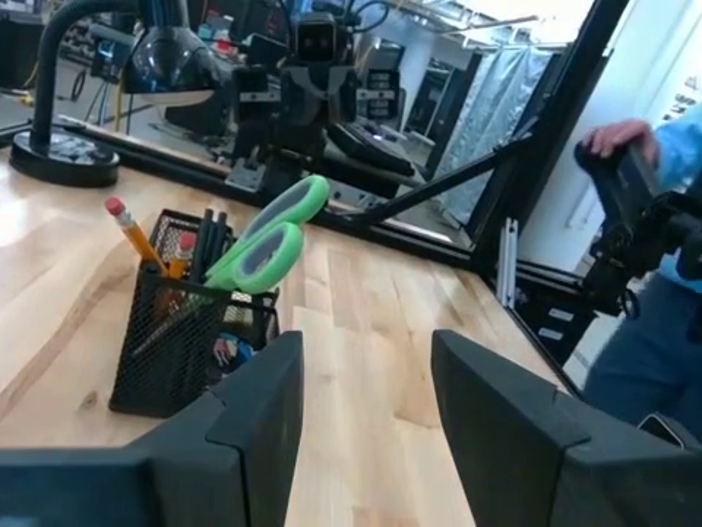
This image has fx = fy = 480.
- For this image, determine the depth of pixel (335, 425). Report lengths in cm.
- around 30.6 cm
- In terms of depth, which comes first from the camera: pixel (5, 50) or pixel (496, 57)?
- pixel (5, 50)
- What depth would a depth sensor at the camera report for pixel (306, 85) (cm)?
- around 47.3 cm
- Find the distance between pixel (306, 85) and pixel (5, 50). Report lengths in cm.
- around 338.5 cm
- Between pixel (87, 218) and pixel (380, 438), which is nearer the lens?
- pixel (380, 438)
- If I'm looking through this camera, how far away is pixel (345, 308) (cm)?
- around 44.1 cm
